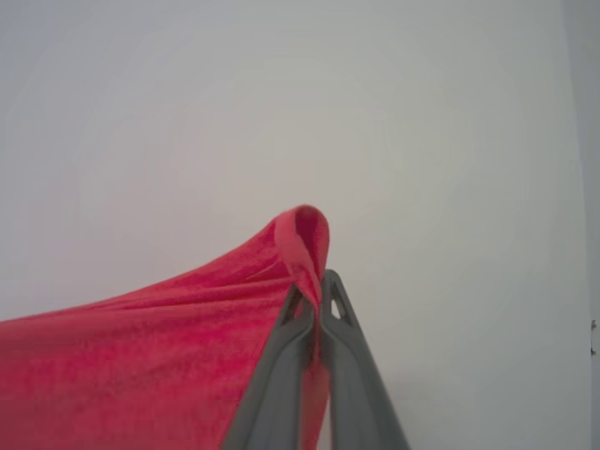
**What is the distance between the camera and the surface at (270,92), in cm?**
Approx. 34.7 cm

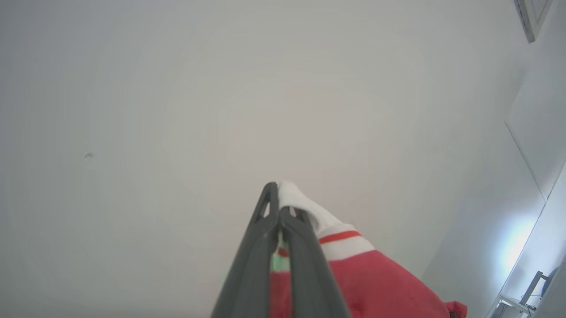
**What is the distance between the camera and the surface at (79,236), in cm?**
Approx. 22.5 cm

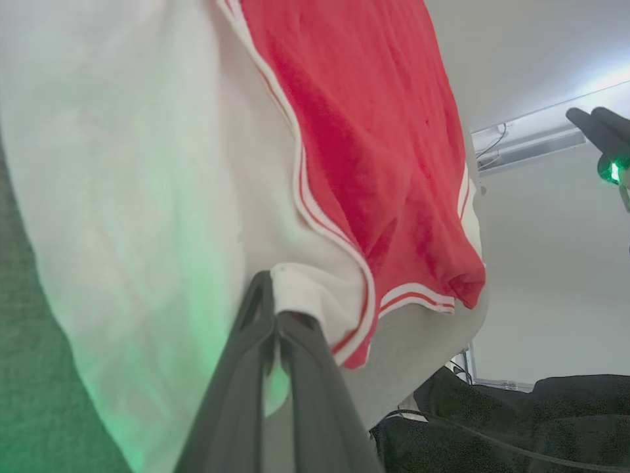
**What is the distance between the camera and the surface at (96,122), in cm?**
Approx. 7.5 cm

